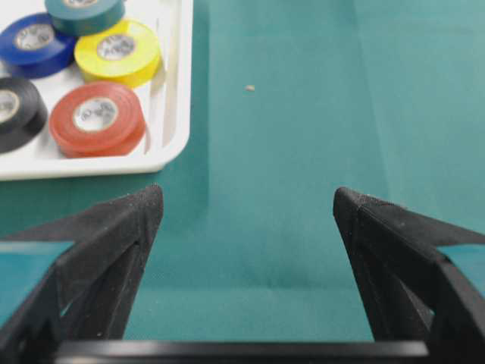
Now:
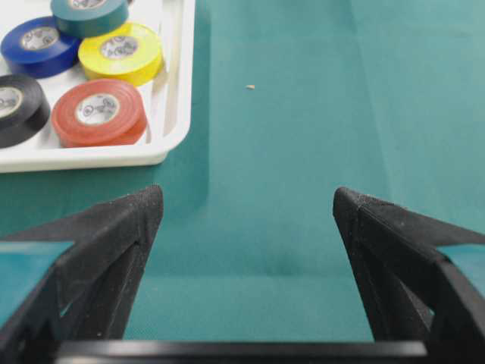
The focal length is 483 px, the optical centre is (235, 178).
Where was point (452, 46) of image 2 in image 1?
[454, 46]
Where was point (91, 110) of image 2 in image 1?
[89, 114]
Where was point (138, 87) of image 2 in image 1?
[136, 89]
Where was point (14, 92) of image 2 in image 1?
[11, 96]
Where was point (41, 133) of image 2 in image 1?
[39, 139]
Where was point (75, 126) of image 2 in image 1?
[73, 132]
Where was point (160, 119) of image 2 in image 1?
[159, 123]
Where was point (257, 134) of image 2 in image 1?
[257, 139]
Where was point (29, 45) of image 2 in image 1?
[23, 44]
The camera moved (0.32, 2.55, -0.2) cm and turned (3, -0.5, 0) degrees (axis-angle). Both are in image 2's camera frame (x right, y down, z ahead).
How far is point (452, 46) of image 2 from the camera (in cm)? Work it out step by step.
In image 1: (454, 46)
Lens distortion: small
With the camera's turn undone = (454, 46) rotated by (-3, 0.5, 0) degrees = (456, 72)
Shift in y = 72 − 46 = 26 px
Pixels from centre = 72 − 178 = -106 px
Depth = (focal length × move down − pixels from centre × move ahead) ÷ shift = (483 × 2.55 − (-106) × (-0.2)) ÷ 26 = (1231.65 − 21.2) ÷ 26 = 1210.45 ÷ 26 = 46.6 cm
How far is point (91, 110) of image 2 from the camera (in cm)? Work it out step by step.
In image 1: (89, 114)
Lens distortion: small
With the camera's turn undone = (89, 114) rotated by (-3, 0.5, 0) degrees = (94, 140)
Shift in y = 140 − 110 = 30 px
Pixels from centre = 140 − 178 = -38 px
Depth = (focal length × move down − pixels from centre × move ahead) ÷ shift = (483 × 2.55 − (-38) × (-0.2)) ÷ 30 = (1231.65 − 7.6) ÷ 30 = 1224.05 ÷ 30 = 40.8 cm
